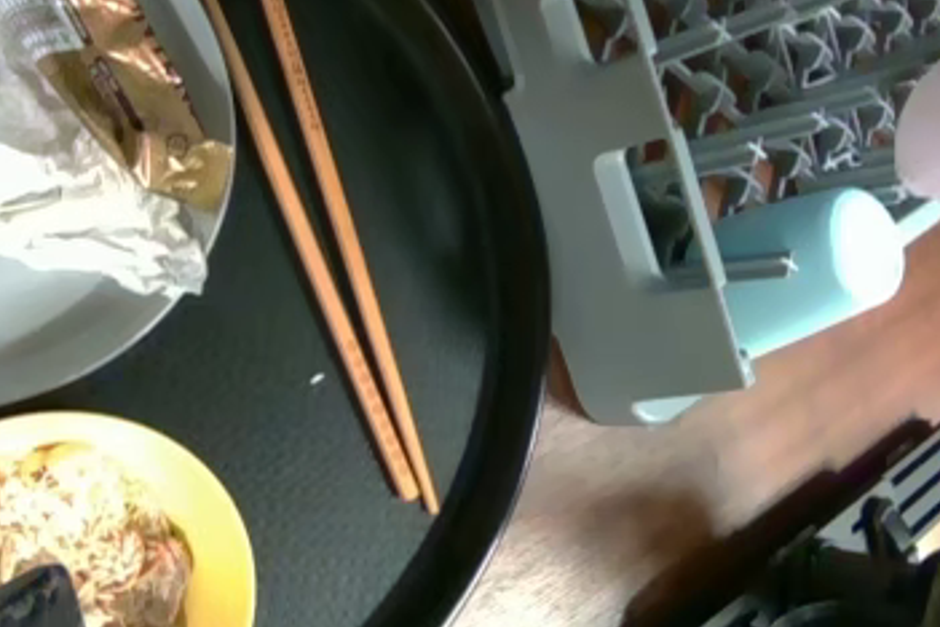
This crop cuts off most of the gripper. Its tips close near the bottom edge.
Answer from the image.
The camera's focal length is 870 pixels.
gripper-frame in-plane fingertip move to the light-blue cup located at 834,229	15 cm to the right and 7 cm down.
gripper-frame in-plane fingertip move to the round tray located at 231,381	11 cm to the left and 10 cm down.
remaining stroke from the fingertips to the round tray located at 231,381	21 cm.
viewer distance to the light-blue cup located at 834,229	39 cm.
